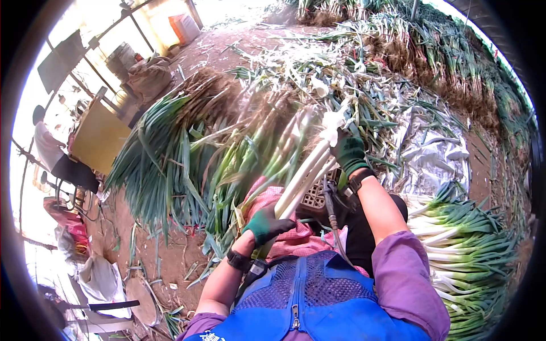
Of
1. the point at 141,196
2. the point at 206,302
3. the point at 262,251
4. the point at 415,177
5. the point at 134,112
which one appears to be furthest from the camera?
the point at 134,112

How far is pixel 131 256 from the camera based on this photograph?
3.144 ft

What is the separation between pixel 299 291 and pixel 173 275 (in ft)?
3.605

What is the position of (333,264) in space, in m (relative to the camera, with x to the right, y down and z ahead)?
(0.109, 0.172, 0.295)

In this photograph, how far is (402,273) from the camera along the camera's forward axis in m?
0.187

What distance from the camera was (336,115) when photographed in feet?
1.460

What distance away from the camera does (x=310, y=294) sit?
230 millimetres

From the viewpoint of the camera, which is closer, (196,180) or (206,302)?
(206,302)

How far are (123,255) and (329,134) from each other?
178.3 cm

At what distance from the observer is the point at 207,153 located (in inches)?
32.28

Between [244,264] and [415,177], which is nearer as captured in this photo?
[244,264]

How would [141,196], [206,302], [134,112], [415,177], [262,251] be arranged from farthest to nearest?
[134,112], [415,177], [141,196], [262,251], [206,302]

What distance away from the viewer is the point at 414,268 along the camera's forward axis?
18.1cm

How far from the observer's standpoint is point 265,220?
0.403 metres

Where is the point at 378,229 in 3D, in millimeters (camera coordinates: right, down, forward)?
(225, 122, 327)

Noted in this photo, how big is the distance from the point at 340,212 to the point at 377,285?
595mm

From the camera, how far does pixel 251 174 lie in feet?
2.333

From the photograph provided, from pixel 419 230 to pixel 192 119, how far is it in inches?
51.14

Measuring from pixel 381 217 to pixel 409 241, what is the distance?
0.099 m

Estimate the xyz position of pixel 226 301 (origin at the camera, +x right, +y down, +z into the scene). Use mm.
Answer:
(-120, 301, 324)

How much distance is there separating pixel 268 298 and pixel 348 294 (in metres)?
0.138

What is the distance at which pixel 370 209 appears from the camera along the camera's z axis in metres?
0.359

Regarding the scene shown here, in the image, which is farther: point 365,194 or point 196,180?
point 196,180
